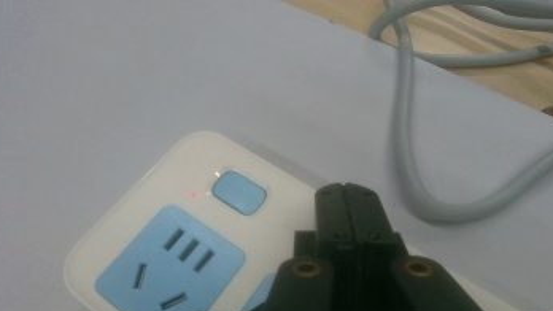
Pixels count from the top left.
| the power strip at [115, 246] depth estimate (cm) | 11 |
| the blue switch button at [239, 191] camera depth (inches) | 5 |
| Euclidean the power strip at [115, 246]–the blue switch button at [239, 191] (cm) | 4 |
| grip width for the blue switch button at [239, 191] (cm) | 1 |
